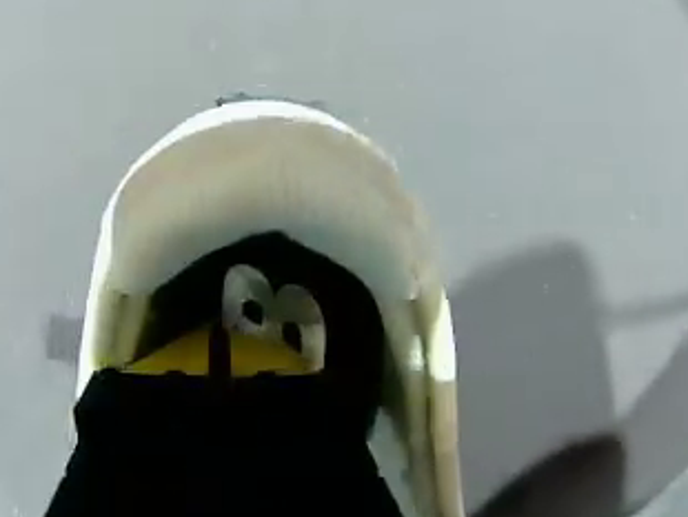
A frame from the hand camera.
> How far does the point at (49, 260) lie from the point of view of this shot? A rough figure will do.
15 cm
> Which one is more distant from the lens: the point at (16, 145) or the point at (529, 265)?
The point at (529, 265)
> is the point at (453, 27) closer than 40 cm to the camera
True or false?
True
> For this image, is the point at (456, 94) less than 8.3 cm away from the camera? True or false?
False
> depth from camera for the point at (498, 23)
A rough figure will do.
19 cm
